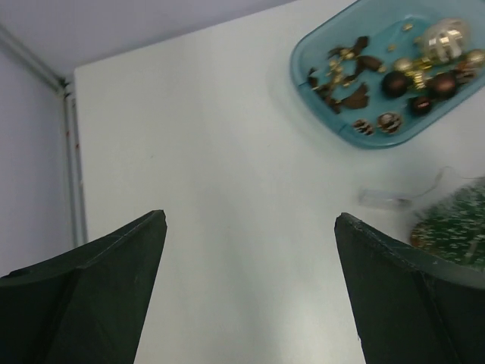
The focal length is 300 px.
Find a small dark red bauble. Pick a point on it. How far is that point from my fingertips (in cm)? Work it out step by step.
Where the fingertips would meet: at (248, 220), depth ≈ 14.9 cm
Small dark red bauble: at (395, 83), depth ≈ 51.4 cm
Ahead = object depth - fingertip depth = 51.4 - 14.9 = 36.5 cm
Right of the fingertips ≈ 26.0 cm
Down from the fingertips ≈ -19.2 cm
Distance = sqrt(ahead^2 + right^2 + down^2) = sqrt(36.5^2 + 26.0^2 + (-19.2)^2) = 48.8 cm
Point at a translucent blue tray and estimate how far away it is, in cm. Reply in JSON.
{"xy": [380, 19], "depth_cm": 57.7}
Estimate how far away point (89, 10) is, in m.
0.563
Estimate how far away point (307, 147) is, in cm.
54.0
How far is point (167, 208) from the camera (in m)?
0.536
